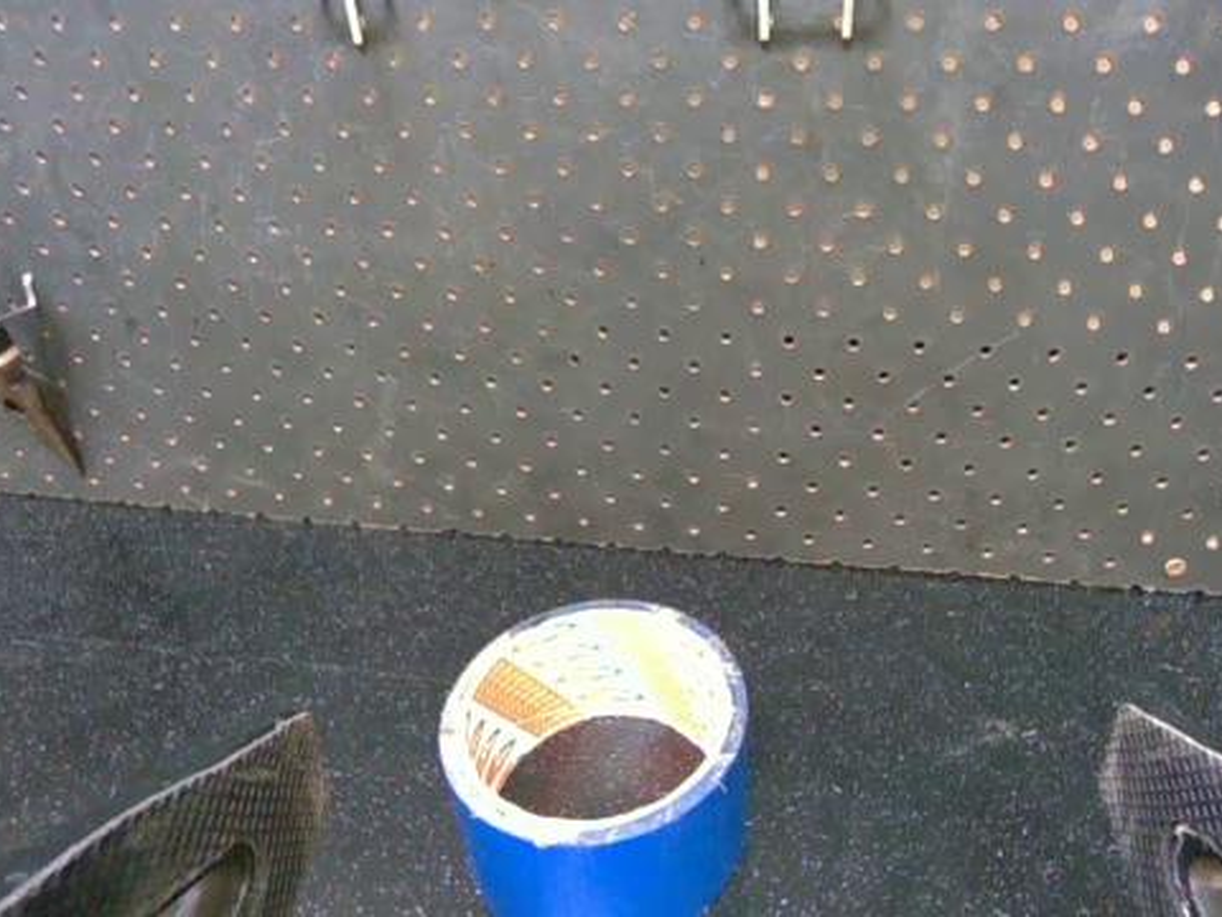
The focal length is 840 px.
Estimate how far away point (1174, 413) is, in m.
0.322
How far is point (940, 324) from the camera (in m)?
0.321
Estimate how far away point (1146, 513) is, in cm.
34.1
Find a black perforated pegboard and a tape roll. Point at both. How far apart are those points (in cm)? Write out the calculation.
Black perforated pegboard: at (1022, 291), depth: about 31.1 cm
Tape roll: at (594, 729), depth: about 29.7 cm
Difference across the image: about 22.4 cm
Depth difference = 31.1 - 29.7 = 1.4 cm
Distance = sqrt(difference across the image^2 + depth difference^2) = sqrt(22.4^2 + 1.4^2) = 22.4 cm
